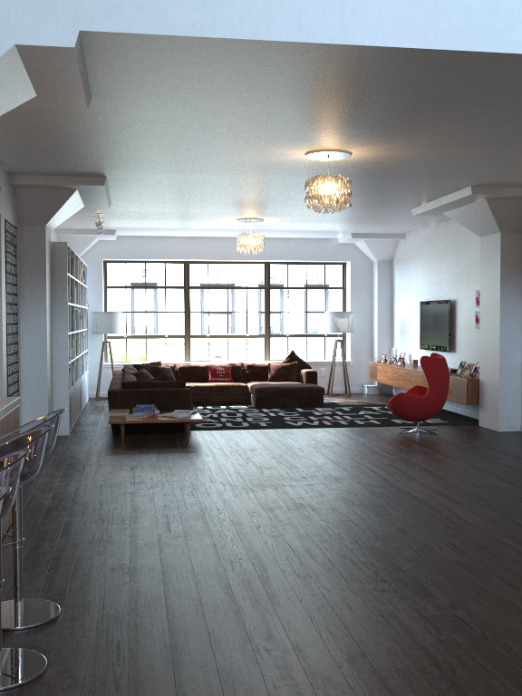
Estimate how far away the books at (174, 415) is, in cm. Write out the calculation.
Endpoints: (158, 414), (191, 414)
Physical span ≈ 40.1 cm
Span in the image = 191 - 158 = 33 px
Focal length ≈ 800 px
Depth = focal length · physical span / span in the image = 800 · 40.1 / 33 = 972.1 cm
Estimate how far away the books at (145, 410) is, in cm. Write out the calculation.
Endpoints: (133, 411), (161, 411)
Physical span ≈ 35.5 cm
Span in the image = 161 - 133 = 28 px
Depth = focal length · physical span / span in the image = 800 · 35.5 / 28 = 1014.3 cm
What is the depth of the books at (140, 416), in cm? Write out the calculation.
Endpoints: (125, 417), (157, 415)
Physical span ≈ 38.0 cm
Span in the image = √((157 - 125)² + (417 - 415)²) = 32 px
Depth = focal length · physical span / span in the image = 800 · 38.0 / 32 = 950.0 cm
